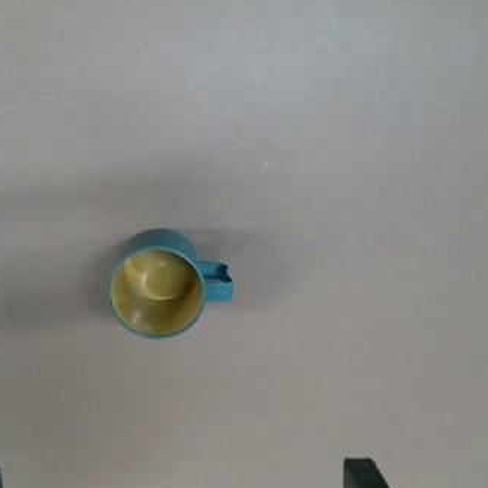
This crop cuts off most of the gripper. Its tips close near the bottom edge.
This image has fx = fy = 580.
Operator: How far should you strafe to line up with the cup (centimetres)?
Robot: left by 3.7 cm
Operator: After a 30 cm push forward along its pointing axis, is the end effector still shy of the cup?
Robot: yes
